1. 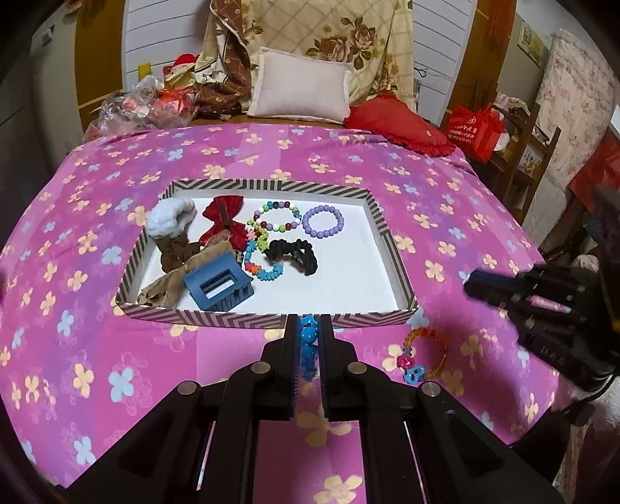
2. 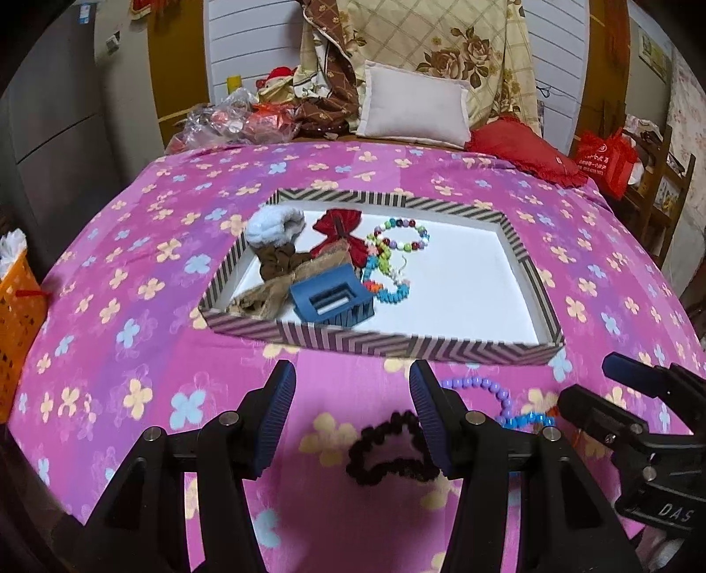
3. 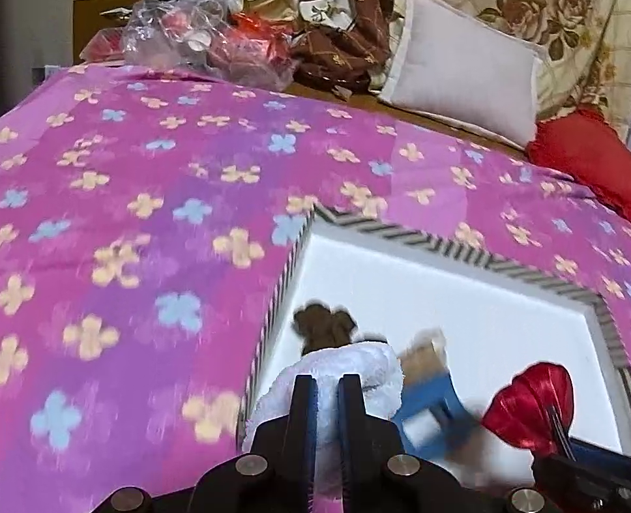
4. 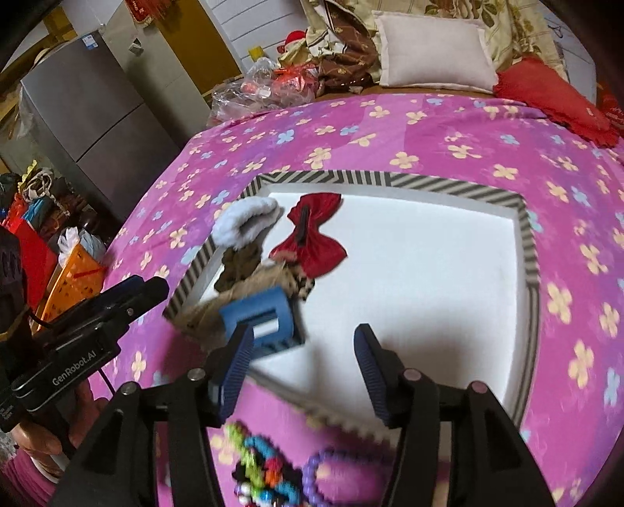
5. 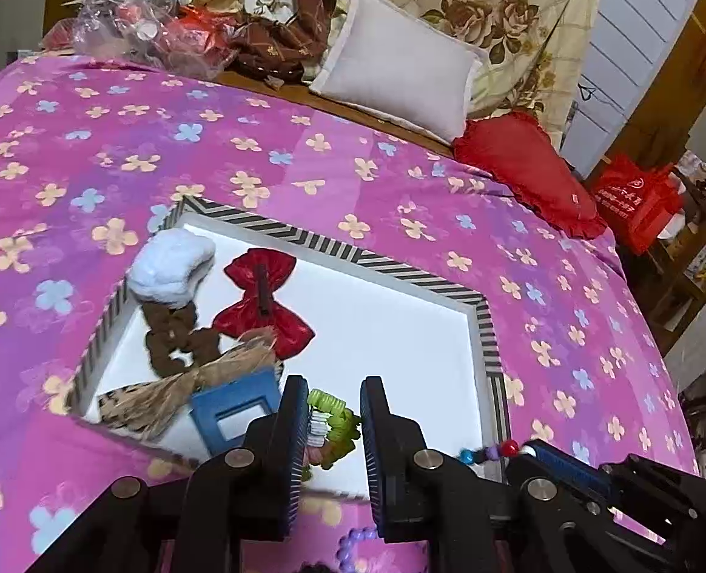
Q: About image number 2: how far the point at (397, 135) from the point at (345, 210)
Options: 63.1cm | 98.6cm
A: 63.1cm
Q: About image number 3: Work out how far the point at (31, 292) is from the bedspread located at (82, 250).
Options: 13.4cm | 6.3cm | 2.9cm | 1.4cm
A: 6.3cm
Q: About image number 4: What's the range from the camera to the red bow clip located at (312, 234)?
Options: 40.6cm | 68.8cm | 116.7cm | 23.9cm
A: 23.9cm
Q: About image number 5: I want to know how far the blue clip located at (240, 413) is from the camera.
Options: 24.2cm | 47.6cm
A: 24.2cm
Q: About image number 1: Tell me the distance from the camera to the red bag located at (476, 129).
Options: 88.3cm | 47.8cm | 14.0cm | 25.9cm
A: 88.3cm
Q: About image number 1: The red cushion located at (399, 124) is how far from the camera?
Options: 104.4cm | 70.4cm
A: 70.4cm
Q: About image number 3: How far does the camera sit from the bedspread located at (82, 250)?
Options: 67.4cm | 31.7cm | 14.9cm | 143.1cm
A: 31.7cm
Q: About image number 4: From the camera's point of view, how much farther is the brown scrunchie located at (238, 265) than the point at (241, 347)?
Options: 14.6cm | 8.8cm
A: 14.6cm
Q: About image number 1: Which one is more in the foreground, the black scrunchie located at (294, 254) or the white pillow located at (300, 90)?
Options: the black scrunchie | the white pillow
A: the black scrunchie
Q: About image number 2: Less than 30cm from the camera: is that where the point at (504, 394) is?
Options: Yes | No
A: Yes
